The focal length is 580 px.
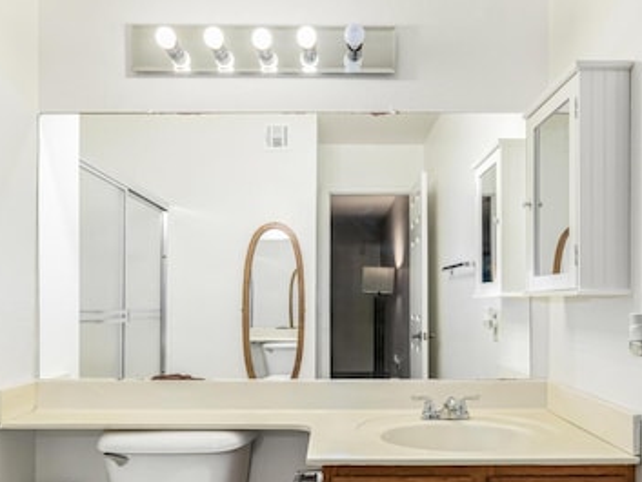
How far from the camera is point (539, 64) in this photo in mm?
2123

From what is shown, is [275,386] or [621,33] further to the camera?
[275,386]

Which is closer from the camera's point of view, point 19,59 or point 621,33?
point 621,33

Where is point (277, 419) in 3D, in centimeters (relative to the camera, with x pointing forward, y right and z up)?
(187, -14, -59)

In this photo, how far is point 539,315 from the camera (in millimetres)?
2001

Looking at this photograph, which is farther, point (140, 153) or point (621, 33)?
point (140, 153)

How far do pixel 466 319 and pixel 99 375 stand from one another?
1.35 m

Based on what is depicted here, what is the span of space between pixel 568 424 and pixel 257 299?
3.78 feet

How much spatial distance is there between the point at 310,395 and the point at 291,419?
198 mm

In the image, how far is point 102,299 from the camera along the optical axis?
7.09ft

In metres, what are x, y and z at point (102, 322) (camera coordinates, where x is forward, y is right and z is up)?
(2.13, -0.80, -0.31)

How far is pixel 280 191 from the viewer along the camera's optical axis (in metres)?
2.18

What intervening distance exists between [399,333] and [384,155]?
663mm

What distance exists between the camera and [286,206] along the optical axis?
2.19 metres

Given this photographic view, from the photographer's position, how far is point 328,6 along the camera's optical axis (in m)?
2.16

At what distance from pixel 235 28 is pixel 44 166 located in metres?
0.84

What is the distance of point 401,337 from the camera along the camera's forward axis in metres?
2.07

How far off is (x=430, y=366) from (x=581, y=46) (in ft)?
3.77

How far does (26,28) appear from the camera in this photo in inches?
81.7

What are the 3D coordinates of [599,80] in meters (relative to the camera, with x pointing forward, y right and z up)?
(1.48, 0.70, 0.40)

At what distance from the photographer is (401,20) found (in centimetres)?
215
